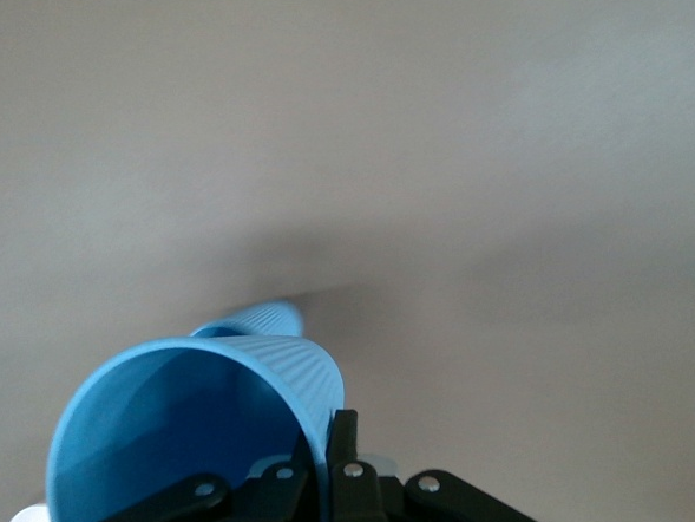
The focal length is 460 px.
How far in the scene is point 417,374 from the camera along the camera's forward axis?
1.438 feet

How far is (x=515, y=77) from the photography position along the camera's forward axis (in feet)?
1.217

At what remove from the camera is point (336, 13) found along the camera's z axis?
0.388 meters

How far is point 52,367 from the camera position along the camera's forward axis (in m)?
0.508

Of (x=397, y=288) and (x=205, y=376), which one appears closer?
(x=205, y=376)

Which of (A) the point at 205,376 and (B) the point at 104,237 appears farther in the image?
(B) the point at 104,237

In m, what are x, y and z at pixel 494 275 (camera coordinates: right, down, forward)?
(0.132, 0.013, 0.405)

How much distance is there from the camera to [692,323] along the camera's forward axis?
379 millimetres

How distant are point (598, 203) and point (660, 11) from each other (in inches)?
5.89

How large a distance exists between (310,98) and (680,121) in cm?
30.3

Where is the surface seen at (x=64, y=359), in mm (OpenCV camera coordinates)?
(-310, 108, 504)

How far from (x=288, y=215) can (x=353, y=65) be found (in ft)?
0.472

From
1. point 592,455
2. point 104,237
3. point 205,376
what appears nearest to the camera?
point 205,376

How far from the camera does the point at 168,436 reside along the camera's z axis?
180 mm

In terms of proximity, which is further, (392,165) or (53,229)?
(53,229)

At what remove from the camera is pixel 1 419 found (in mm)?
535

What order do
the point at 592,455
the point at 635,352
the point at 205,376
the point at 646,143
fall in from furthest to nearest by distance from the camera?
1. the point at 592,455
2. the point at 635,352
3. the point at 646,143
4. the point at 205,376

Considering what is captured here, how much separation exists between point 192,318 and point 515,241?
1.053 ft

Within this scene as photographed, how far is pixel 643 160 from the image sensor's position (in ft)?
1.192

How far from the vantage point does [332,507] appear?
10.0cm

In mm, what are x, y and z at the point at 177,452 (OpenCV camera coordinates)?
(-67, 76, 181)

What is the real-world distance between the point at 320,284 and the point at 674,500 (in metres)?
0.389

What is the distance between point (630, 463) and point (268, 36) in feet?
1.672
